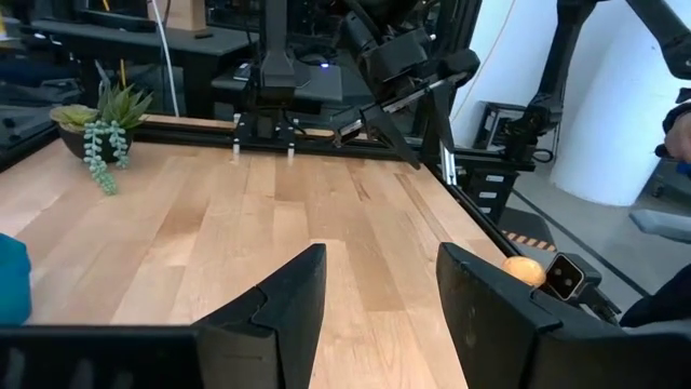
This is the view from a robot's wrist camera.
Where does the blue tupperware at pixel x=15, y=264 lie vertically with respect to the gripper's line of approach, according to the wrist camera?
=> To bring the jaws onto the blue tupperware at pixel x=15, y=264 vertically in the wrist view, the gripper should travel 0.085 m down.
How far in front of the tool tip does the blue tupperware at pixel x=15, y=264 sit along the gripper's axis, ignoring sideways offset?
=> Along the gripper's pointing direction, the blue tupperware at pixel x=15, y=264 lies ahead of the fingertips by 0.139 m.
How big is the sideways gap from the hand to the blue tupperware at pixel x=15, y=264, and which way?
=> The arm's lateral step to align the jaws with the blue tupperware at pixel x=15, y=264 is 0.270 m left.
